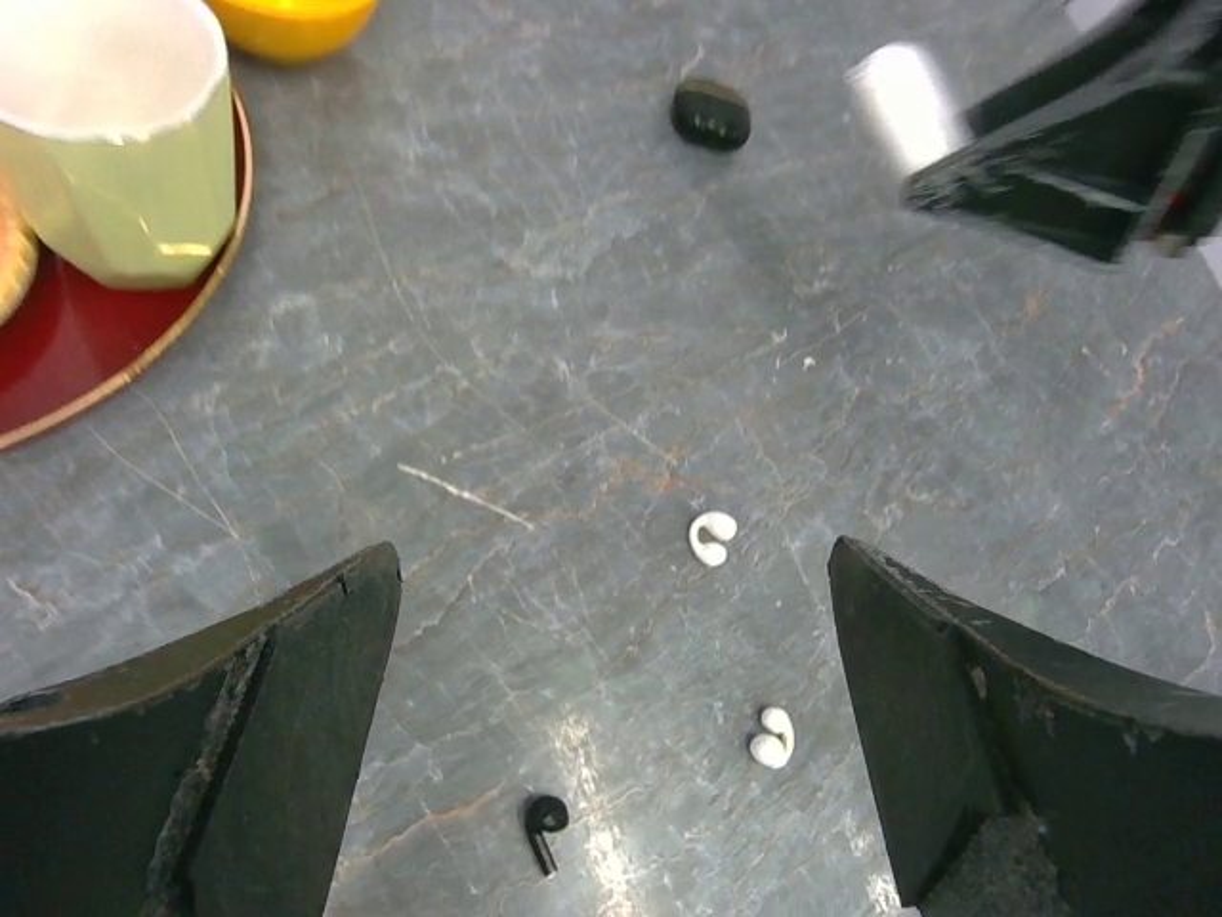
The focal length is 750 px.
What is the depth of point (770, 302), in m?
0.468
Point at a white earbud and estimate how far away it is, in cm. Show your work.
Position in the image: (718, 524)
Opposite edges: (713, 512), (713, 566)
Span in the image = 566 − 512 = 54 px
Actual span ≈ 2.8 cm
Depth = focal length × actual span / span in the image = 750 × 2.8 / 54 = 38.9 cm
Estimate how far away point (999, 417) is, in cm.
51.1
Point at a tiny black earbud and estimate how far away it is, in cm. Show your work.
Position in the image: (545, 810)
Opposite edges: (547, 795), (547, 875)
Span in the image = 875 − 795 = 80 px
Actual span ≈ 3.2 cm
Depth = focal length × actual span / span in the image = 750 × 3.2 / 80 = 30.0 cm
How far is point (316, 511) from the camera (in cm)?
32.9
